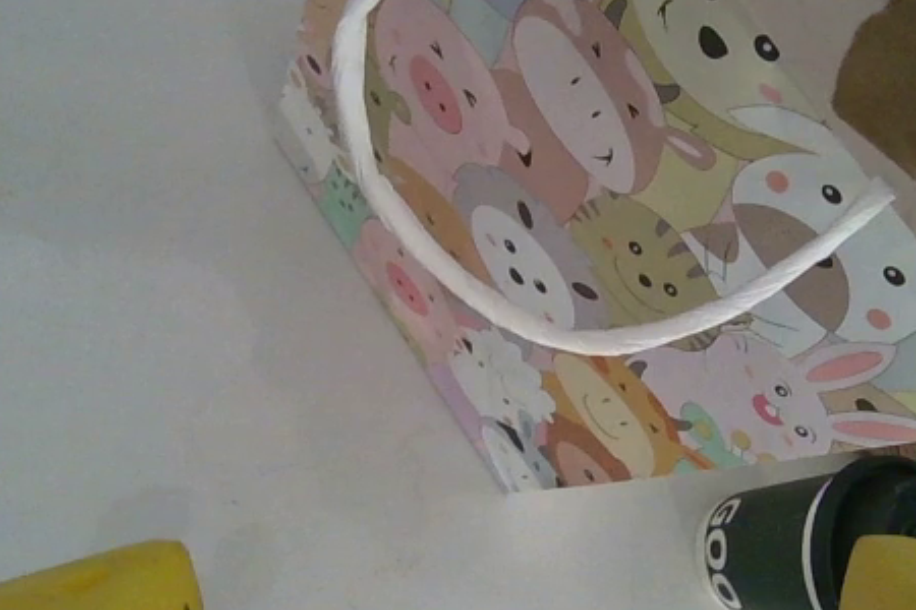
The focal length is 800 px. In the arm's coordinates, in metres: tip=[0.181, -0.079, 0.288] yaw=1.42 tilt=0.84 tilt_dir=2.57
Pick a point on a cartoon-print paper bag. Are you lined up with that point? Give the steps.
Cartoon-print paper bag: at (668, 222)
Where the gripper would land if it went straight down: (250, 545)
Offset right in the image: about 0.070 m
Offset up in the image: about 0.078 m
Image right, in the arm's axes = (cos(yaw), sin(yaw)) = (cos(1.42), sin(1.42)) = (0.150, 0.989)
Image up, in the arm's axes = (-sin(yaw), cos(yaw)) = (-0.989, 0.150)
Move = offset right * image right + offset up * image up = 0.070 * (0.150, 0.989) + 0.078 * (-0.989, 0.150) = (-0.067, 0.081) m
Target = tip + move = (0.181, -0.079) + (-0.067, 0.081) = (0.114, 0.002) m
Length of the move = sqrt((-0.067)^2 + 0.081^2) = 0.105 m
Lined up (within 0.02 m)? 0.105 >= 0.02, so no
